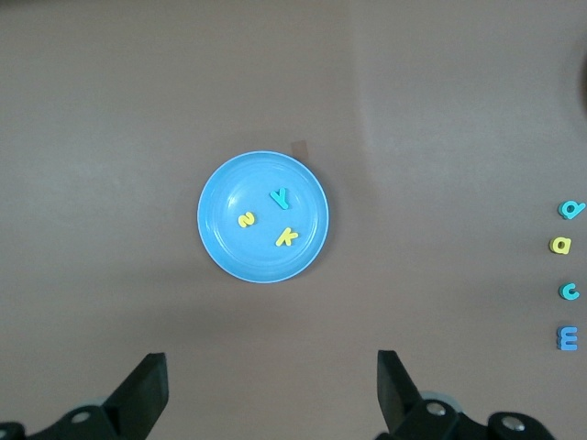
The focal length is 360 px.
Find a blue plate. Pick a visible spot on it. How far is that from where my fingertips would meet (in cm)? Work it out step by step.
Where the fingertips would meet: at (274, 358), depth ≈ 16.4 cm
Blue plate: at (239, 188), depth ≈ 54.9 cm
Forward = object depth - fingertip depth = 54.9 - 16.4 = 38.5 cm
Right of the fingertips ≈ -7.7 cm
Down from the fingertips ≈ -11.7 cm
Straight-line distance = √(forward² + right² + down²) = √(38.5² + (-7.7)² + (-11.7)²) = 41.0 cm
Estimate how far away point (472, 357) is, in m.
0.553
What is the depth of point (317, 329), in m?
0.564
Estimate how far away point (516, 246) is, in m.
0.539
